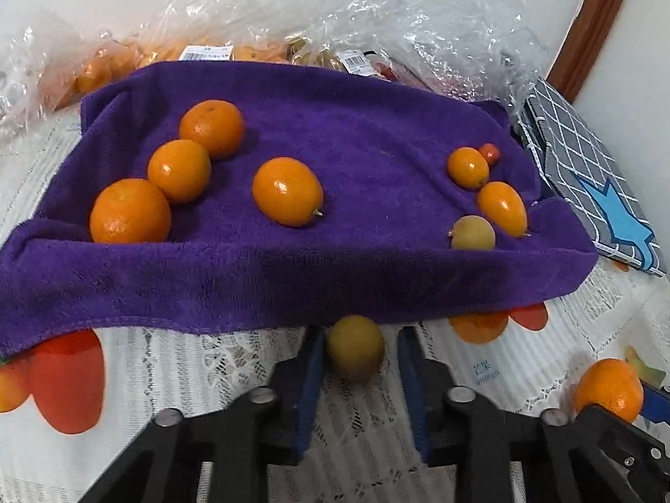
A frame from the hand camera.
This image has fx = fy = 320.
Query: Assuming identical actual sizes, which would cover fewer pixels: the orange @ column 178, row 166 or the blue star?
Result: the blue star
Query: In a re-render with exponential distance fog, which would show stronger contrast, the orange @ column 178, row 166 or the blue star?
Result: the orange
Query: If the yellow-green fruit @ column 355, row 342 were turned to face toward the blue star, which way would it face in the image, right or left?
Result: right
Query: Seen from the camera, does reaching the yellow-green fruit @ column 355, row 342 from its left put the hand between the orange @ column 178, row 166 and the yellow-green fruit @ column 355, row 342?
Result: yes
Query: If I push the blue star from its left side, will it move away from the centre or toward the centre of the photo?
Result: away from the centre
